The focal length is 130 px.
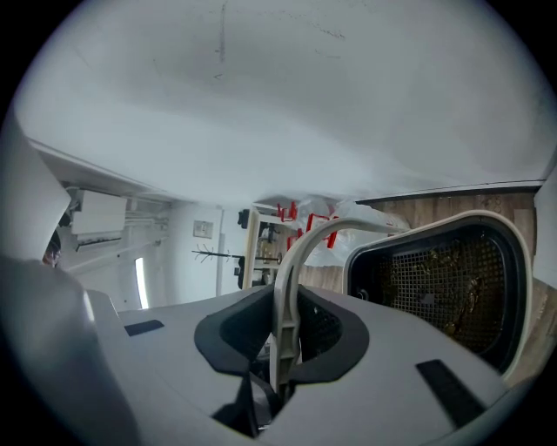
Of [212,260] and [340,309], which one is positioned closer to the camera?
[340,309]

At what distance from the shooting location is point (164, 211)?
7.829 ft

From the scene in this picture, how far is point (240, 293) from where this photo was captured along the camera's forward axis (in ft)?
0.275

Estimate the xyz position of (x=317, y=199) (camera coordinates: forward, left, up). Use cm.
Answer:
(81.8, -21.8, 12.0)

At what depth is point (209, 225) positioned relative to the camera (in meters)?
2.865

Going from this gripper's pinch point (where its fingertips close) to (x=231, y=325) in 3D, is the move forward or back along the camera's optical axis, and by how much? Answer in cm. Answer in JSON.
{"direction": "back", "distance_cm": 5.1}

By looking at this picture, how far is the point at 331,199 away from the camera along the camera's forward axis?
898 mm

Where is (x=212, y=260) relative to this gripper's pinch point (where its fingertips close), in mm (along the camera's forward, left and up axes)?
(2812, 1707, -954)

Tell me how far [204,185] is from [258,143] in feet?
2.791

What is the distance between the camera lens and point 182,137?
1.078ft

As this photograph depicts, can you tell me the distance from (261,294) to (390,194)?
739mm

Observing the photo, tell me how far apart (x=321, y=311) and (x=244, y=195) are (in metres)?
1.286

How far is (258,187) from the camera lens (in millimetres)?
909

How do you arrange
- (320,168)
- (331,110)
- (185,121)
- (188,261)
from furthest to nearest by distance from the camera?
(188,261) → (320,168) → (185,121) → (331,110)

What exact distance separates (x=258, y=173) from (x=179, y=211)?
302.7cm

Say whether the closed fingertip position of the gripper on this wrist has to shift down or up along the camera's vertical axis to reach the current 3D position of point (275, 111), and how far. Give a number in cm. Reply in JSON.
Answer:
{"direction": "up", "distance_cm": 27.5}

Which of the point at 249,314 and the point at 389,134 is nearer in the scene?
the point at 249,314

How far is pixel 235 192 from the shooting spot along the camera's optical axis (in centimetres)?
113.5

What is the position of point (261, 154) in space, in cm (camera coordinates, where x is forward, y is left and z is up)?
(43.4, 7.5, 22.6)

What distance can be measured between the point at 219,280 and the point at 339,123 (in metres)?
3.641

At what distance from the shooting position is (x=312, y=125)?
0.843 feet

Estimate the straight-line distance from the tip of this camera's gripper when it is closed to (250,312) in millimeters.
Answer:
39

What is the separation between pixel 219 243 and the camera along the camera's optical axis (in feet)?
9.818

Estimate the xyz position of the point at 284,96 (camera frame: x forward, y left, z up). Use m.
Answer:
(0.186, -0.002, 0.221)

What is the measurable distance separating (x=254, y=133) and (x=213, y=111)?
0.119 meters

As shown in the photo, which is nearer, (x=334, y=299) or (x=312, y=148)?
(x=334, y=299)

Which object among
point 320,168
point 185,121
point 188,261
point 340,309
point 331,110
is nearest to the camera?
point 340,309
